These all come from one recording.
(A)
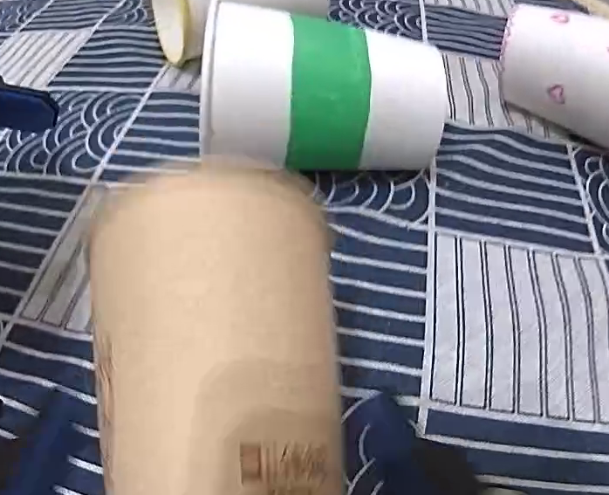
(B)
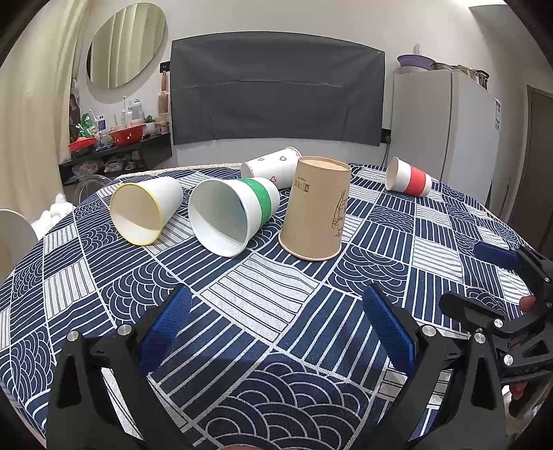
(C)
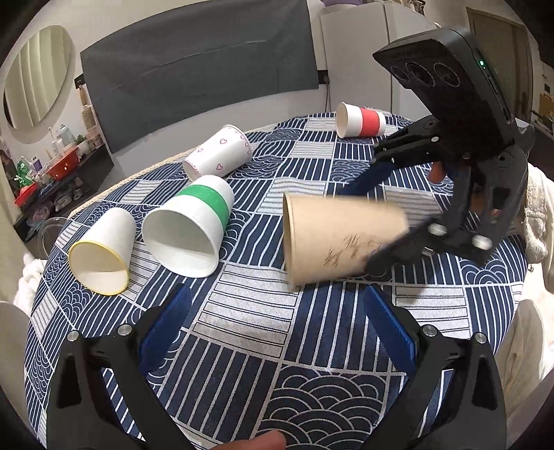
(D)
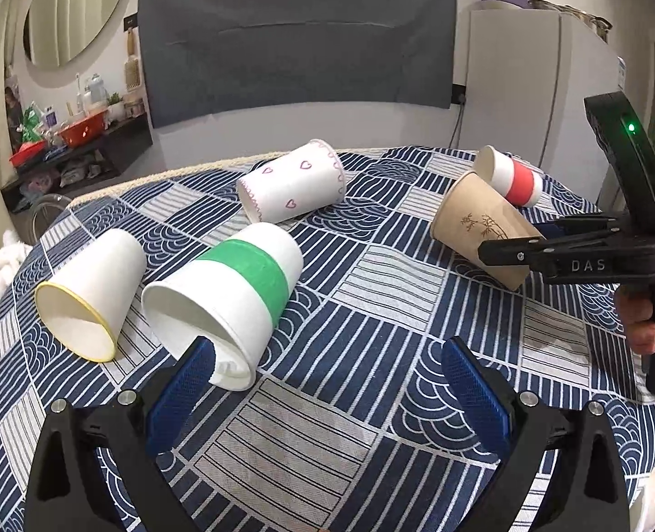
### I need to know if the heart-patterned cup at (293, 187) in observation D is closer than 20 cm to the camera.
No

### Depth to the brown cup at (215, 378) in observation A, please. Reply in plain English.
Looking through the camera, the brown cup at (215, 378) in observation A is about 9.1 cm away.

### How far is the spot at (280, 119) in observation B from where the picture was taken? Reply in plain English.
The spot at (280, 119) in observation B sits 96.4 cm from the camera.

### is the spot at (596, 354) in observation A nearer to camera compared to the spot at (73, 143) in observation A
Yes

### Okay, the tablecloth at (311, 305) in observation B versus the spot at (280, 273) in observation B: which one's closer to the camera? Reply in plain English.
Checking the tablecloth at (311, 305) in observation B against the spot at (280, 273) in observation B, the one with less depth is the tablecloth at (311, 305) in observation B.

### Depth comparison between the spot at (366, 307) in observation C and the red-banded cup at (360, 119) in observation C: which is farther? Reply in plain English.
Of the spot at (366, 307) in observation C and the red-banded cup at (360, 119) in observation C, the one farther from the camera is the red-banded cup at (360, 119) in observation C.

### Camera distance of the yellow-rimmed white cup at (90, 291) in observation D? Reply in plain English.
The distance between the lens and the yellow-rimmed white cup at (90, 291) in observation D is 12.4 cm.

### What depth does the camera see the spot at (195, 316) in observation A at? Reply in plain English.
From where the picture was taken, the spot at (195, 316) in observation A is about 9.6 cm away.

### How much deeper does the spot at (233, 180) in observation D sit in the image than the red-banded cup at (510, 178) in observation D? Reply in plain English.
Along the depth axis, the spot at (233, 180) in observation D lies beyond the red-banded cup at (510, 178) in observation D by 7.7 cm.

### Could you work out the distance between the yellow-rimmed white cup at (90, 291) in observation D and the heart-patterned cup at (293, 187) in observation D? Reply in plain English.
The actual distance between the yellow-rimmed white cup at (90, 291) in observation D and the heart-patterned cup at (293, 187) in observation D is close to 18.4 cm.

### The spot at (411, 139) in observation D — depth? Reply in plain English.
The camera is separated from the spot at (411, 139) in observation D by 100.2 cm.

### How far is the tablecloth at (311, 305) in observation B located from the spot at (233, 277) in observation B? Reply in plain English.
A string stretched from the tablecloth at (311, 305) in observation B to the spot at (233, 277) in observation B would measure 7.0 cm.

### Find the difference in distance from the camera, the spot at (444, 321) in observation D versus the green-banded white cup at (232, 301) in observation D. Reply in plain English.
The depth offset of the spot at (444, 321) in observation D relative to the green-banded white cup at (232, 301) in observation D is 6.4 cm.

